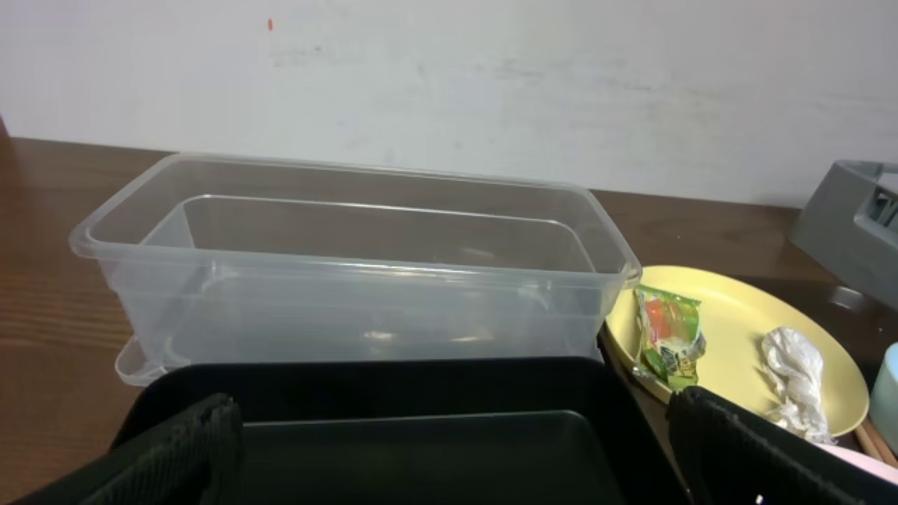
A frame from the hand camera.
[INFO] the yellow plate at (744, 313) left or right of hand: right
[INFO] the green-yellow-orange snack wrapper left or right of hand: right
[INFO] the yellow plate distance along gripper axis (inches): 10.4
[INFO] forward distance from the jaw tips along the approach axis to the green-yellow-orange snack wrapper (inches): 8.6
